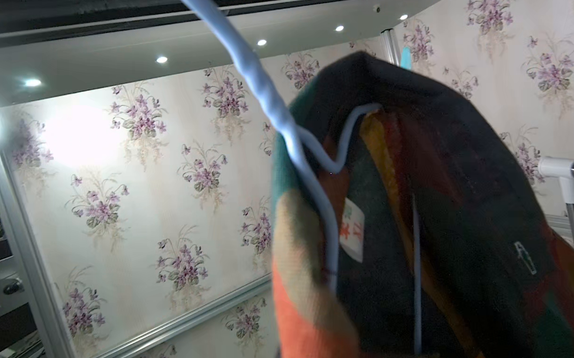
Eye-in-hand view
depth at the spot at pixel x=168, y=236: 82.0 centimeters
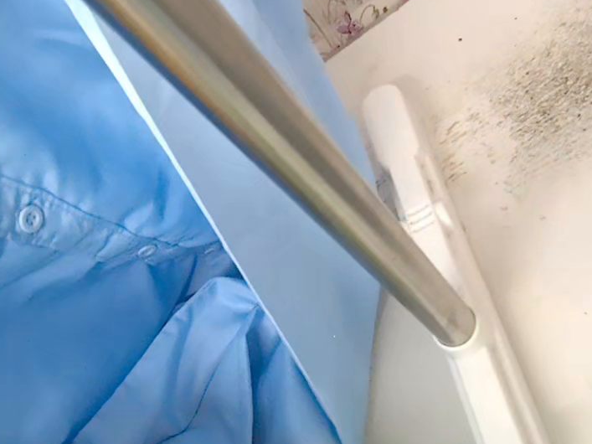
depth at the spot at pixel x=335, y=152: 17.8 centimeters
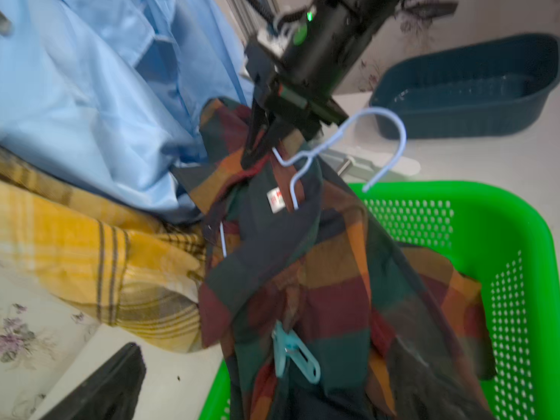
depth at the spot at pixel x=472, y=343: 25.2 centimeters
